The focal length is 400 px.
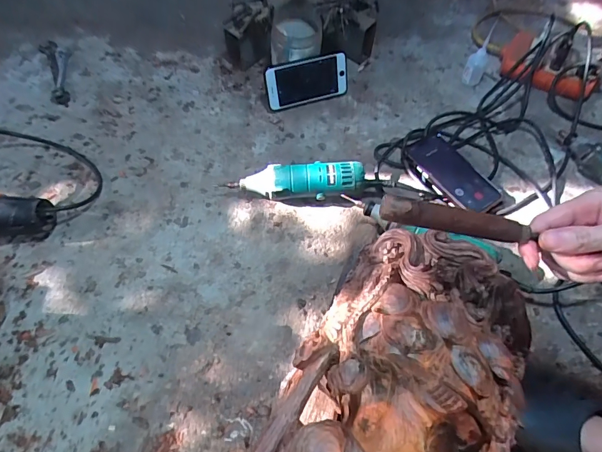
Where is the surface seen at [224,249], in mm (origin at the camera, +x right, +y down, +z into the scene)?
(-116, 35, 601)

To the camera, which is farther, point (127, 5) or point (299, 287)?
point (127, 5)

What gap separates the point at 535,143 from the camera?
2.398 feet

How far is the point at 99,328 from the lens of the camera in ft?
1.757

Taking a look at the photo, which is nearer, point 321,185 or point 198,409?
point 198,409

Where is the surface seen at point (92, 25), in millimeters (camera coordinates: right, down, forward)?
(-477, -458, 915)

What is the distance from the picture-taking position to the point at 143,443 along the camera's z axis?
1.509ft

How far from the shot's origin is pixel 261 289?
56.7cm

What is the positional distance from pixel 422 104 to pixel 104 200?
605 millimetres

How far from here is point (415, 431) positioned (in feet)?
0.980

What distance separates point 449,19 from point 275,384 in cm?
84.9

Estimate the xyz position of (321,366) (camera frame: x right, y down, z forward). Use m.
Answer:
(0.016, 0.115, 0.325)

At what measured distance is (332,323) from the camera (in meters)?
0.344

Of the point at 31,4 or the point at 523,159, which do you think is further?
the point at 31,4

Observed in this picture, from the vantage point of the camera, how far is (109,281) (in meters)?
0.575

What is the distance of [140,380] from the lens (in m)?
0.497

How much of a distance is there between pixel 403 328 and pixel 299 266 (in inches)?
11.14

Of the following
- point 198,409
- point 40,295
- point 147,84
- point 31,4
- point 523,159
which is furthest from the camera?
point 31,4

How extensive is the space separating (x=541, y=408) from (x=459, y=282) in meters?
0.193

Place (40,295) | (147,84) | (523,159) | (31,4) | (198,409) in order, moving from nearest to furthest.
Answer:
(198,409)
(40,295)
(523,159)
(147,84)
(31,4)

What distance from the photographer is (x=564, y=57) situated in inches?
29.79

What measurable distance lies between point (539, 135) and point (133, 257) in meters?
0.729

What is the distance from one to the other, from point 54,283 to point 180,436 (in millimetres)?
294
